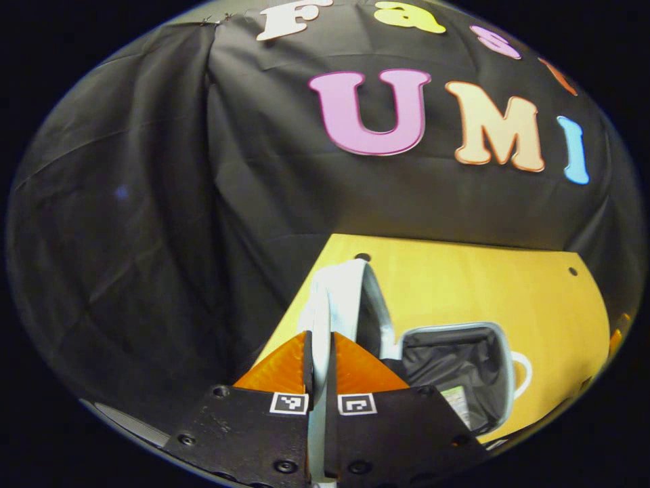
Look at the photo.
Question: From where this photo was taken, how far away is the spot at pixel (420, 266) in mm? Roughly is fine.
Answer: 637 mm

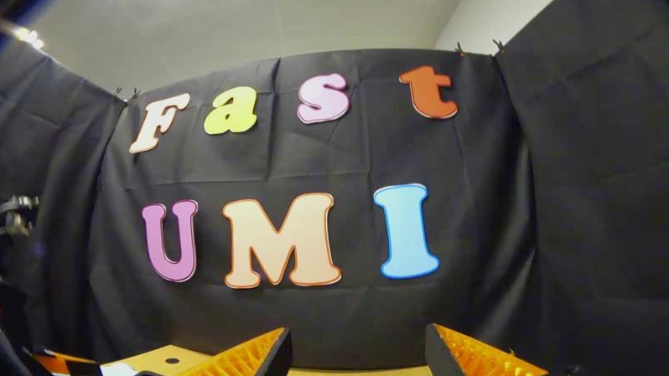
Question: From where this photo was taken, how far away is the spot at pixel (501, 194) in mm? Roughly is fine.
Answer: 746 mm

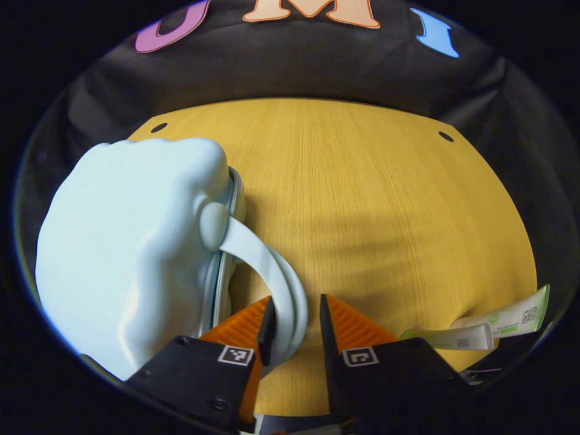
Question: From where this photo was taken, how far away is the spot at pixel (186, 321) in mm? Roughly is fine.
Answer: 95 mm

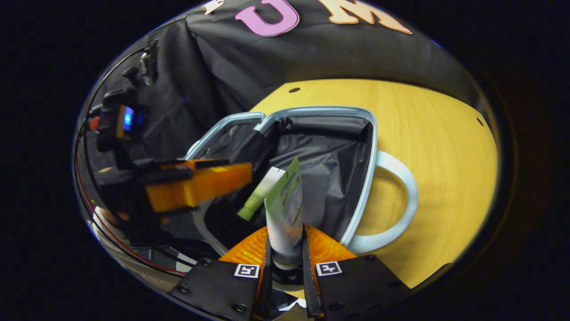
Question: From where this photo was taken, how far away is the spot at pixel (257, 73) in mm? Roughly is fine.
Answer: 620 mm

